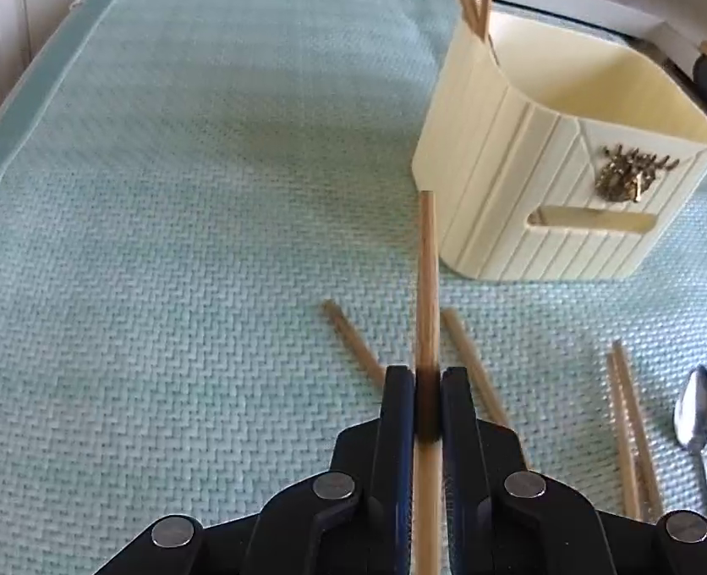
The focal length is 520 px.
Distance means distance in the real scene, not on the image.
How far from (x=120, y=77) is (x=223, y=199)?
7.36 inches

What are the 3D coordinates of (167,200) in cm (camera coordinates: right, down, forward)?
(-11.9, -5.3, 31.4)

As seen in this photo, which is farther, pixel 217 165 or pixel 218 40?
pixel 218 40

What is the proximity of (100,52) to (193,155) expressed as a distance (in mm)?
195

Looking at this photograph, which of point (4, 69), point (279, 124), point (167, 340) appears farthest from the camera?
point (4, 69)

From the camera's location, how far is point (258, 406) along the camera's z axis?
24.4 cm

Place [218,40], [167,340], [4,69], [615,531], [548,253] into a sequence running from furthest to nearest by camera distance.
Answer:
[4,69] > [218,40] > [548,253] > [167,340] > [615,531]

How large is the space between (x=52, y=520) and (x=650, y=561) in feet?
0.747

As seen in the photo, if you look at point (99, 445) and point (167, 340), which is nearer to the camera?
point (99, 445)

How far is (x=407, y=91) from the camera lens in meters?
0.454

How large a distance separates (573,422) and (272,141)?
27.7cm

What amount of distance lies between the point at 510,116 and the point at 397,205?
127 mm

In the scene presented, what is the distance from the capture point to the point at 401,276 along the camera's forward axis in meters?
0.312

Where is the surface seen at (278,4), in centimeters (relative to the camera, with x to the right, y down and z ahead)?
(-9.4, -31.7, 53.0)

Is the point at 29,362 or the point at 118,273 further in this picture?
the point at 118,273

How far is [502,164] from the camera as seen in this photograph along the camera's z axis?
0.832ft

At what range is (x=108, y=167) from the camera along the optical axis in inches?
12.75

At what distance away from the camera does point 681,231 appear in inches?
15.72

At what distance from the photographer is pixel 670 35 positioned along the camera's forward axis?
0.675 metres

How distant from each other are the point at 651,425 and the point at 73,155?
0.420 m

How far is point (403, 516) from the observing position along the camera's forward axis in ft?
0.242

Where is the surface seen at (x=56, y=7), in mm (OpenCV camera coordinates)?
(-446, -386, 587)

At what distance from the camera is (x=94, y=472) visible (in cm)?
20.7
